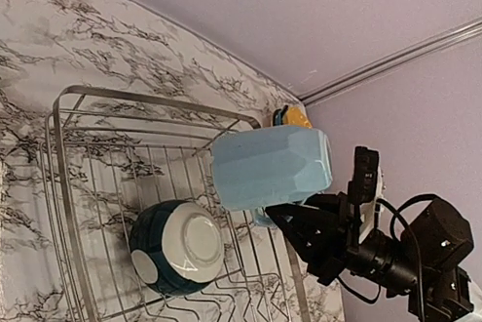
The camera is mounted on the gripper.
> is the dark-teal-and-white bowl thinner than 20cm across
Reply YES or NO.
YES
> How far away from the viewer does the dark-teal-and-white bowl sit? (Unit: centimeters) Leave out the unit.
33.4
